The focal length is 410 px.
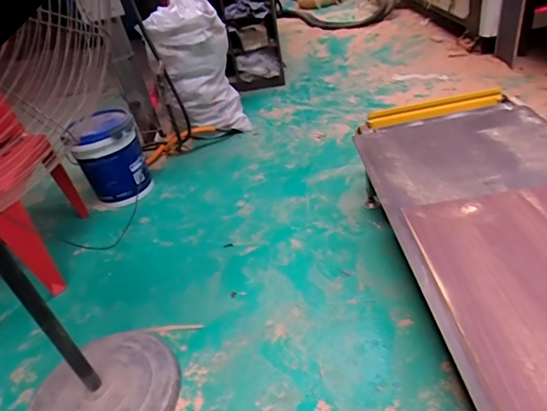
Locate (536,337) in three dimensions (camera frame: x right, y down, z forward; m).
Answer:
(0.454, 0.227, 0.710)

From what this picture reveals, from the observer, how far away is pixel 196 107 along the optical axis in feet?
6.67

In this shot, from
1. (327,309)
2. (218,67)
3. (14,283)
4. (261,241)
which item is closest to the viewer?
(14,283)

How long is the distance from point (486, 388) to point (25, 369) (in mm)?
1241

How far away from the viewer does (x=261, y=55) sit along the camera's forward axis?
2.45m

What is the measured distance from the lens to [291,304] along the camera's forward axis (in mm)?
1273

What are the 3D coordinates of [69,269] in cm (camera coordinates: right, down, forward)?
(-77.9, 24.5, 157.2)

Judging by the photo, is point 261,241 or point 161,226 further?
point 161,226

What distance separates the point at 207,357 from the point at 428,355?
0.60 metres

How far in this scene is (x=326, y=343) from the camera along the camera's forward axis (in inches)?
45.28

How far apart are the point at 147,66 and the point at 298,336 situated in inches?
61.14

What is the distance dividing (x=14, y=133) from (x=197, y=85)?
78.7 centimetres

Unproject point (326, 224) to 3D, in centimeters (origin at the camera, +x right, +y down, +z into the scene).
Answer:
(19.8, 7.3, 155.0)

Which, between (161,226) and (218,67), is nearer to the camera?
(161,226)

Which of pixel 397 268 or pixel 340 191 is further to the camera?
pixel 340 191

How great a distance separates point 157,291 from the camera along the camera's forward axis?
1.39 metres

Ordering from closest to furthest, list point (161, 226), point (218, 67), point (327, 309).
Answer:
point (327, 309)
point (161, 226)
point (218, 67)

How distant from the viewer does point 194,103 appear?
2.01m

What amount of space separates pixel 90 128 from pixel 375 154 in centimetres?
119.6

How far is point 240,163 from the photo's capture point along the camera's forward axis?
1950mm

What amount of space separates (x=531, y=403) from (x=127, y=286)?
1201mm

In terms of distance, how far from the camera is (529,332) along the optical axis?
28.28 inches

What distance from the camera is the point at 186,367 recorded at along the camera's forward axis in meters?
1.16
